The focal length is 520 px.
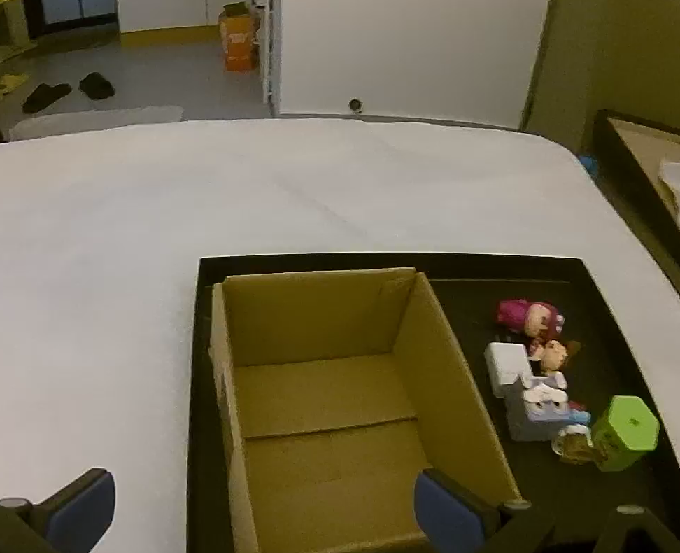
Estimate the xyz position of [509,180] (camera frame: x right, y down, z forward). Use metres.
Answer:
(0.235, -0.137, 0.686)

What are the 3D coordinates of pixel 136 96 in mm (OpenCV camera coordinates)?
(-762, -725, 1838)

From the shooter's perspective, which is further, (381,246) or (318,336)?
(381,246)

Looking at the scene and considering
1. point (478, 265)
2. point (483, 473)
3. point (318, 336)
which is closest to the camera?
point (483, 473)

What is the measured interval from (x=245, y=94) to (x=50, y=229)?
1534mm

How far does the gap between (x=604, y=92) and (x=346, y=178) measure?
1.775 ft

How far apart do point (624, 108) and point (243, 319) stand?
2.716 ft

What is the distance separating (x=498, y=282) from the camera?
0.508 metres

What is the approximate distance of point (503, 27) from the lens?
4.948ft

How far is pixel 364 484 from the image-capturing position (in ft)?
1.075

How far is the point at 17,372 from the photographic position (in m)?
0.368

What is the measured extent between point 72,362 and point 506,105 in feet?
5.587

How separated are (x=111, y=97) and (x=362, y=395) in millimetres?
1889

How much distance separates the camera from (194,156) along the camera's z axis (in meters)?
0.652

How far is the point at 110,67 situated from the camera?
2089 mm

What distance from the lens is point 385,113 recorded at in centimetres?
169.6

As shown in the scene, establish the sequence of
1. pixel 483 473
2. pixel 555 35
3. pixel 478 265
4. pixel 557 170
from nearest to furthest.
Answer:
pixel 483 473 < pixel 478 265 < pixel 557 170 < pixel 555 35

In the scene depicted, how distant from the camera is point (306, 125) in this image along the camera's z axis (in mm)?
744

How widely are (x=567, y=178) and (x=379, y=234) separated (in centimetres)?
35.7

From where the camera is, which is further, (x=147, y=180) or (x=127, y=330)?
(x=147, y=180)

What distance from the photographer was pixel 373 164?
0.671 meters

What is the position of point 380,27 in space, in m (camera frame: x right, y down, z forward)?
(0.147, -0.773, 1.482)
